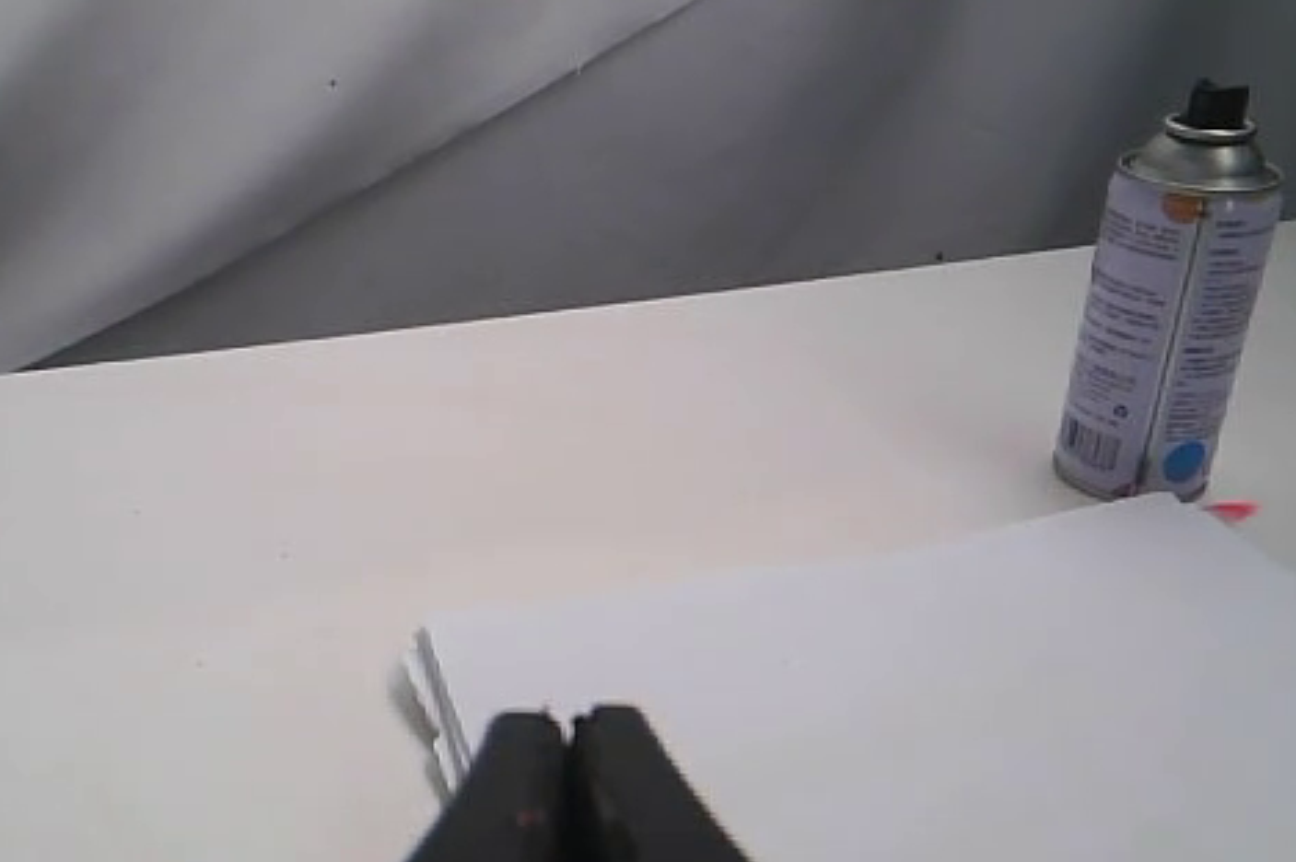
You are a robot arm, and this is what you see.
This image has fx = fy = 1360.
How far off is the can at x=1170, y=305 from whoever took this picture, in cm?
Around 52.6 cm.
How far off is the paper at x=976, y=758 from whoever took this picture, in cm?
Around 42.0 cm.
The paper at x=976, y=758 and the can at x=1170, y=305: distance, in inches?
It comes to 8.5 in.
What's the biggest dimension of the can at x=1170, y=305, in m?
I'd say 0.163 m.
